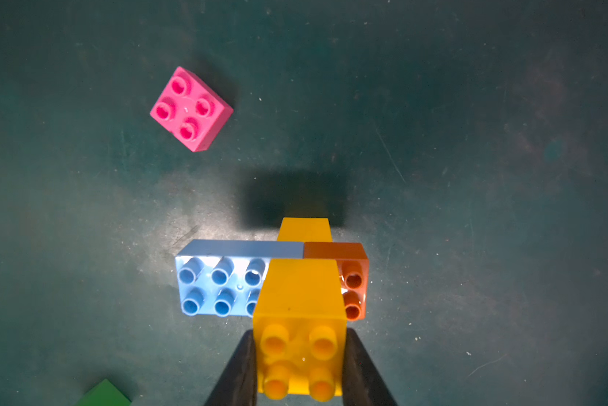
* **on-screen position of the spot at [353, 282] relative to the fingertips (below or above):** above
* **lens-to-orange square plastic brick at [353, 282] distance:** 0.11 meters
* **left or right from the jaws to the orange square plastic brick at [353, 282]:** right
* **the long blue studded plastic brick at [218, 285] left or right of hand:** left
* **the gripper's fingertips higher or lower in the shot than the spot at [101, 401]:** higher
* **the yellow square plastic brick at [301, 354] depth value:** 0.08 meters
